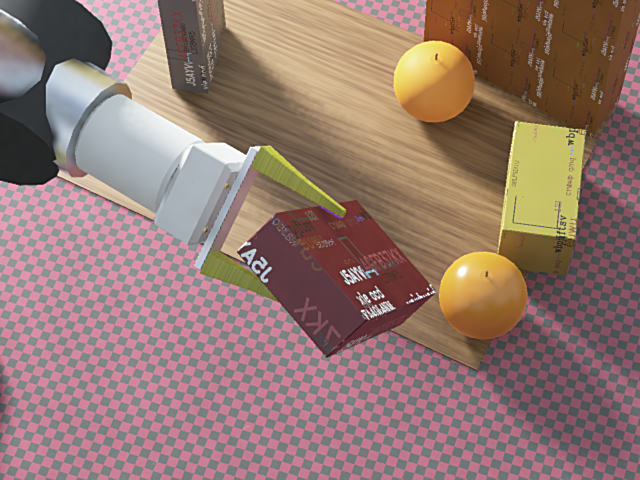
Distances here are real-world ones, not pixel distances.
est. distance point (124,295) to point (550,19): 47 centimetres
depth order point (434,273) vs point (343,332) - farther: point (434,273)
point (343,332) distance from the box at (542,197): 51 centimetres
the box at (542,197) z-depth: 139 centimetres
point-to-point distance point (590,393)–point (449,405): 13 centimetres
dist point (434,273) to point (31,189): 40 centimetres
point (31,189) depth: 149 centimetres
point (550,19) depth value: 141 centimetres
